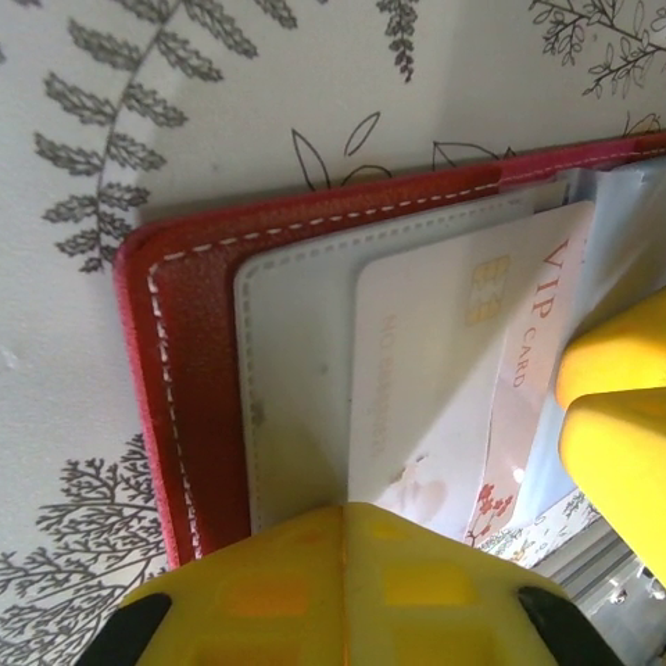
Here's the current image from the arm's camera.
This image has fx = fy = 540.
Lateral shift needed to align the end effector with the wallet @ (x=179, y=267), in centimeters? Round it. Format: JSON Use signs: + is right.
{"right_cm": -2}
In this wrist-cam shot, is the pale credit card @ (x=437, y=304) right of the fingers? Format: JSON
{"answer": true}
